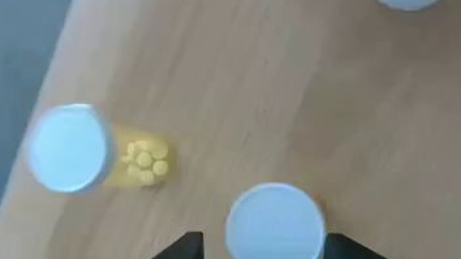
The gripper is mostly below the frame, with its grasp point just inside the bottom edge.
(1) For the TCP to reach the pale-capped bottle seen at x=276, y=232, what translation is needed in the TCP frame, in millimetres? Reply in plain English.
Solution: 1 millimetre to the right, 4 millimetres up and 5 millimetres forward.
